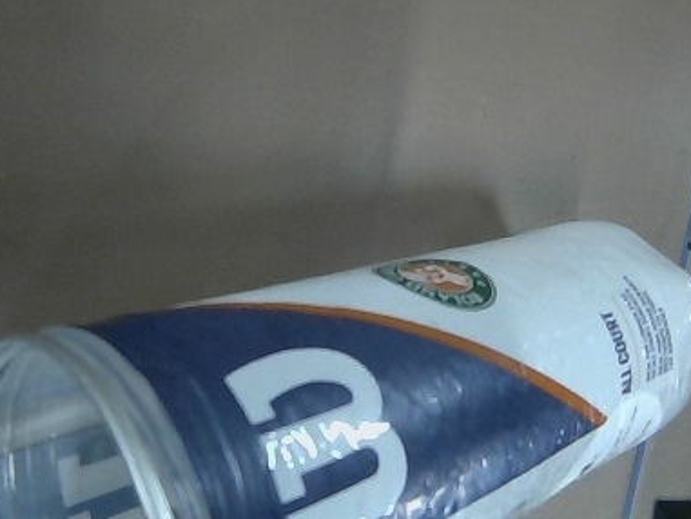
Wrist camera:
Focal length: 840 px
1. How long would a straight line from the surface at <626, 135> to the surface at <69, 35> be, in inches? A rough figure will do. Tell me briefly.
From the surface at <626, 135> to the surface at <69, 35> it is 10 inches.
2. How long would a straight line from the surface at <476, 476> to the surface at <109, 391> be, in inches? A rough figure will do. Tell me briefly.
From the surface at <476, 476> to the surface at <109, 391> it is 3 inches.
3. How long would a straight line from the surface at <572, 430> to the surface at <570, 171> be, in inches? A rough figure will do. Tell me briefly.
From the surface at <572, 430> to the surface at <570, 171> it is 6 inches.
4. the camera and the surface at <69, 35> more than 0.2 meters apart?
nope
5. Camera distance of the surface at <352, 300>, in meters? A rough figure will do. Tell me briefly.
Looking through the camera, the surface at <352, 300> is about 0.17 meters away.
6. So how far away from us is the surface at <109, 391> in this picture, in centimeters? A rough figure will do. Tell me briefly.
The camera is separated from the surface at <109, 391> by 13 centimeters.
